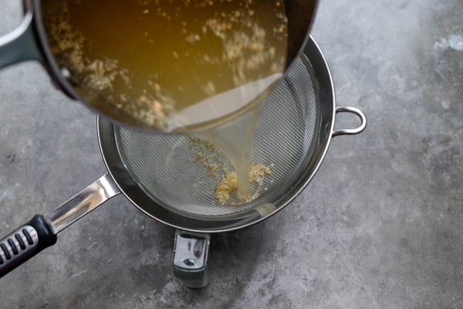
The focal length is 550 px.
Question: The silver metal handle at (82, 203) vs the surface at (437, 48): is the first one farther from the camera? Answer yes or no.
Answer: No.

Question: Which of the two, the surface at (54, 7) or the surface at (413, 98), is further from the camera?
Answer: My answer is the surface at (413, 98).

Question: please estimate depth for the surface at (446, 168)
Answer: The surface at (446, 168) sits about 60.1 cm away.

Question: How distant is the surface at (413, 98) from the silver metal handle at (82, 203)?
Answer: approx 37.7 cm

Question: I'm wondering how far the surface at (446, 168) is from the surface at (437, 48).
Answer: About 14.2 cm, straight-line.

